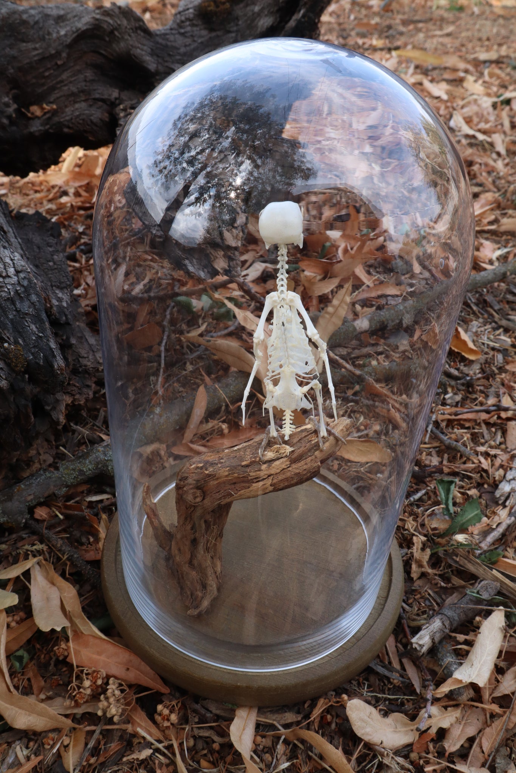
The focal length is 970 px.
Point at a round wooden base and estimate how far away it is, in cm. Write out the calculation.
Pixel: (251, 680)
Endpoints: (121, 634), (376, 652)
Apparent size = √((376 − 121)² + (652 − 634)²) = 256 px
Real size ≈ 13.5 cm
Depth = focal length × real size / apparent size = 970 × 13.5 / 256 = 51.2 cm
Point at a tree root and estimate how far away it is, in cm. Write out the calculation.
Pixel: (218, 497)
Endpoints: (170, 559), (343, 418)
Apparent size = √((343 − 170)² + (559 − 418)²) = 223 px
Real size ≈ 11.3 cm
Depth = focal length × real size / apparent size = 970 × 11.3 / 223 = 49.2 cm
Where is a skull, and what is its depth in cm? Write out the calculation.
Pixel: (281, 223)
Endpoints: (268, 248), (292, 201)
Apparent size = √((292 − 268)² + (248 − 201)²) = 53 px
Real size ≈ 2.3 cm
Depth = focal length × real size / apparent size = 970 × 2.3 / 53 = 42.1 cm
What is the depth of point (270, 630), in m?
0.517
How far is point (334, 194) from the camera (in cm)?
47.8
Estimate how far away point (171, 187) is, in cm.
48.0
